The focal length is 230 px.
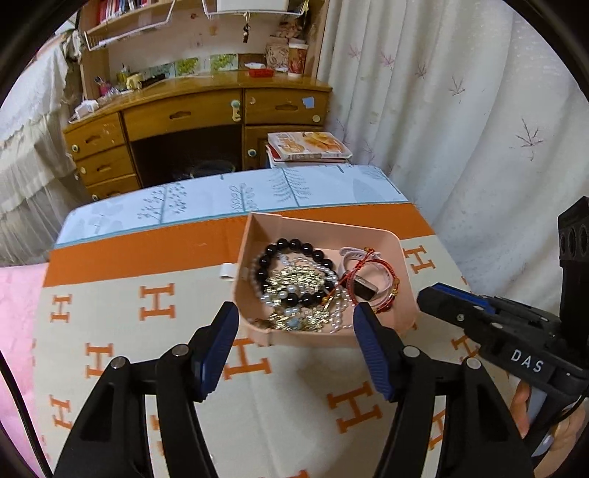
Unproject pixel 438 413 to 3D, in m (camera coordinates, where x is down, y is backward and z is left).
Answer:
(0.182, -0.160, -0.161)

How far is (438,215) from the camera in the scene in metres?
0.414

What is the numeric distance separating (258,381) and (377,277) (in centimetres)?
17.9

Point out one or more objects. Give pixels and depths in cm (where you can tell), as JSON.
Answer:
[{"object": "H-patterned blanket", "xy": [158, 305], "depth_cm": 21.3}, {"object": "pink tray", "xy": [258, 235], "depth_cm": 26.2}, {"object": "pink-strapped watch", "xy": [353, 254], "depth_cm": 26.7}, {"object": "wooden desk", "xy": [206, 114], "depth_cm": 70.1}, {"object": "white curtain", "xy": [460, 129], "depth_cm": 32.7}, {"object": "black bead bracelet", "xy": [295, 245]}]

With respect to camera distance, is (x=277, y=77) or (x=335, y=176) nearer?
(x=335, y=176)

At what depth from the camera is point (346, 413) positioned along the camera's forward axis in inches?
6.58

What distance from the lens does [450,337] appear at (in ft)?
0.722

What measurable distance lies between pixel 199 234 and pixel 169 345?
14.9 centimetres

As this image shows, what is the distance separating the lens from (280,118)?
0.788 m

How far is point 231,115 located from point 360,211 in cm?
68.9

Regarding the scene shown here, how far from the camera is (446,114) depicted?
13.60 inches

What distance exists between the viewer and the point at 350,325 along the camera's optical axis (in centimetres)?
22.3

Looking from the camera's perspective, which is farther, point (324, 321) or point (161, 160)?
point (161, 160)

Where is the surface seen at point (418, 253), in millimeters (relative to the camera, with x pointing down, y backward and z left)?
(6, -300, -186)

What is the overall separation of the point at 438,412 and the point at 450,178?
1.463 ft

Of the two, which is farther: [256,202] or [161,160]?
[161,160]

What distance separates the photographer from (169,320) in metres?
0.205

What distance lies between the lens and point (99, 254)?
0.238 meters
